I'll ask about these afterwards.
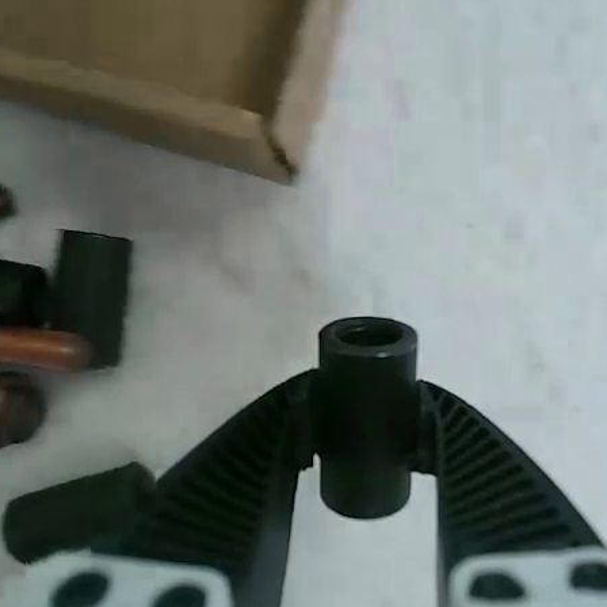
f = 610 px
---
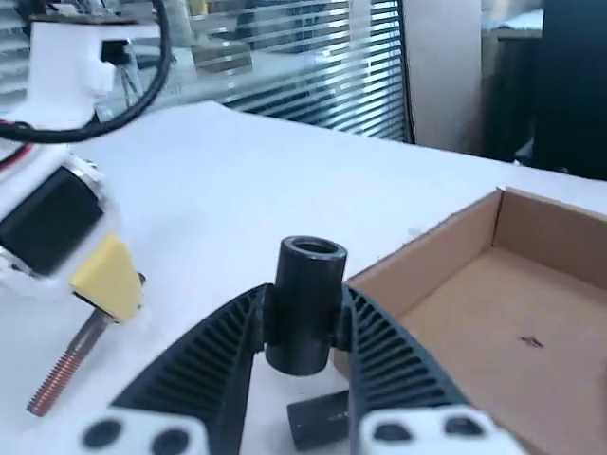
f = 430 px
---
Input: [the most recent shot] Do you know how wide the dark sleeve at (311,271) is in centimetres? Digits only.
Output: 2.1
